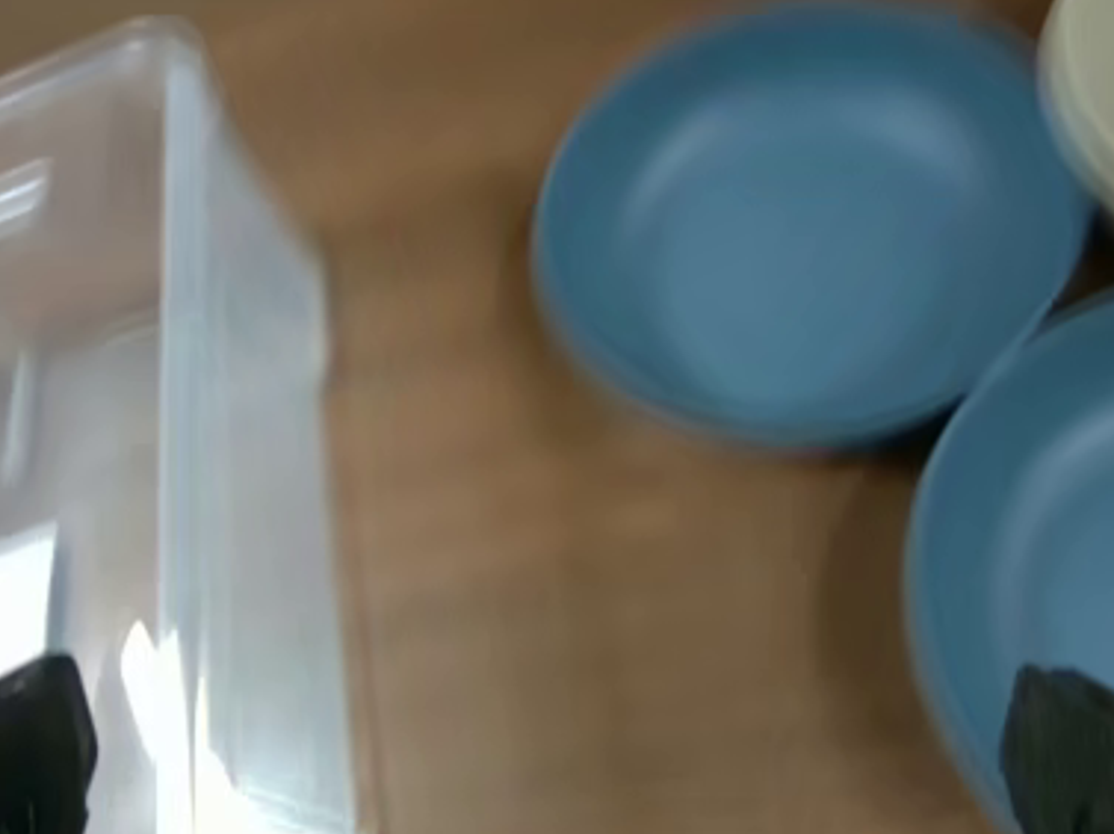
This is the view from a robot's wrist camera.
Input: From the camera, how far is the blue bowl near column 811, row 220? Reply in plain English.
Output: The blue bowl near column 811, row 220 is at a depth of 0.391 m.
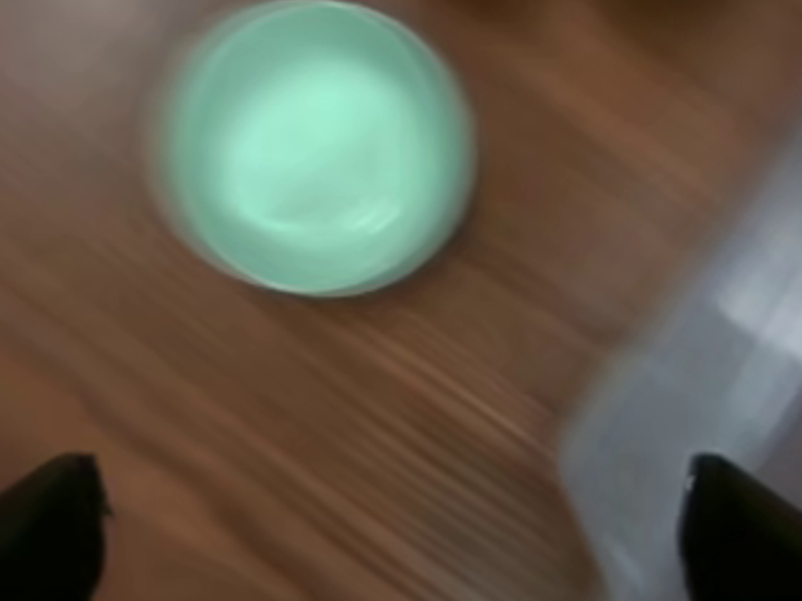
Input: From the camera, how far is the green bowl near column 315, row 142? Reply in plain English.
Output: The green bowl near column 315, row 142 is at a depth of 0.374 m.
